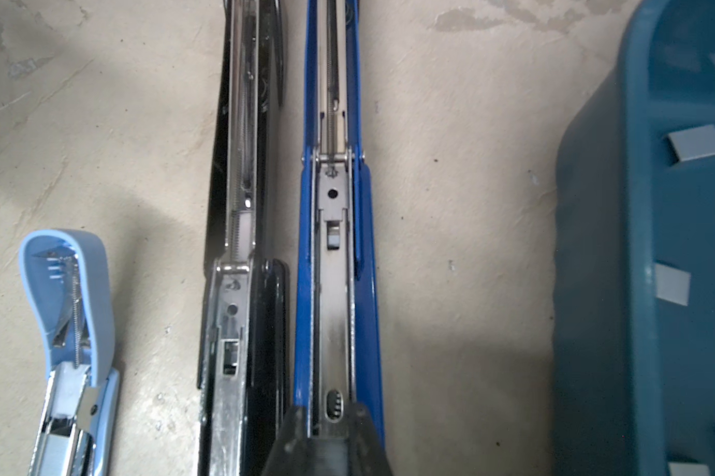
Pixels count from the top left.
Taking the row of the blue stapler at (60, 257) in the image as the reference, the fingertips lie below it.
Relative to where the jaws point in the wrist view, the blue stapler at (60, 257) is 18 mm up.
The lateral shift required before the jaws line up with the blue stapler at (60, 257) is 100 mm left.
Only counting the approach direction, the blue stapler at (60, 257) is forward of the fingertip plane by 55 mm.
